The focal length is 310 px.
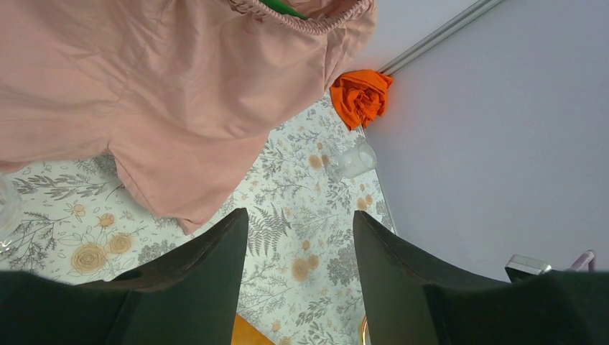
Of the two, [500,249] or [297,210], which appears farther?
[500,249]

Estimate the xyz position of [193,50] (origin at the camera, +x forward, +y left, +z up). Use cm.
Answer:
(31.6, 11.6, 12.9)

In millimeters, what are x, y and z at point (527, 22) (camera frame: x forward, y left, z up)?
(706, -514, 355)

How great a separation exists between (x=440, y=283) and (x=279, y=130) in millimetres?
683

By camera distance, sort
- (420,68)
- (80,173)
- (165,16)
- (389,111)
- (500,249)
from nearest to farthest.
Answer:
(165,16) → (80,173) → (500,249) → (420,68) → (389,111)

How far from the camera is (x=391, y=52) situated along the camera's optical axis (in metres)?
0.890

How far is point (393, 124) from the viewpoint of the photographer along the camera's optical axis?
3.196ft

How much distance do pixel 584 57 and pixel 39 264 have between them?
3.341 feet

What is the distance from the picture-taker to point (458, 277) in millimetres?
71

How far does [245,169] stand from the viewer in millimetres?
615

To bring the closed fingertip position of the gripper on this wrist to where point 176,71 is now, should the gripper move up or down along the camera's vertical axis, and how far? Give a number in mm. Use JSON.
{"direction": "up", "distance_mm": 133}

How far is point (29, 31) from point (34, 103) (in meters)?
0.085

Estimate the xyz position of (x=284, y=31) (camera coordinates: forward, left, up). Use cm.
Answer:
(32.3, 2.3, 15.2)

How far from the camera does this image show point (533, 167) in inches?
27.95

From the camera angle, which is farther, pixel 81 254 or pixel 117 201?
pixel 117 201

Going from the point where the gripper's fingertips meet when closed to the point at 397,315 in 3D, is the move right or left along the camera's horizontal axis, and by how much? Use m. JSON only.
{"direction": "right", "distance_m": 0.026}

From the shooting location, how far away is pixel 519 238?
73.7cm

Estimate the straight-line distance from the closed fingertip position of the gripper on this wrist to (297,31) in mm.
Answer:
247

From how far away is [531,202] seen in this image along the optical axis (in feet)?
2.350

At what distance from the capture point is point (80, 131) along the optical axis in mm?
381

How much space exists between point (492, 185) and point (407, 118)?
0.996 ft

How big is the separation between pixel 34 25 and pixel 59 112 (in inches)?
4.20

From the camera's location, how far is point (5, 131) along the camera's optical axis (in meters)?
0.338

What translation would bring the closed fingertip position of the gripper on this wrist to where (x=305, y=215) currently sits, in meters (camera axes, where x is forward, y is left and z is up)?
(0.549, -0.001, -0.070)

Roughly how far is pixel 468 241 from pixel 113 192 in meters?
0.829

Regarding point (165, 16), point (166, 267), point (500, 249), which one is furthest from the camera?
point (500, 249)
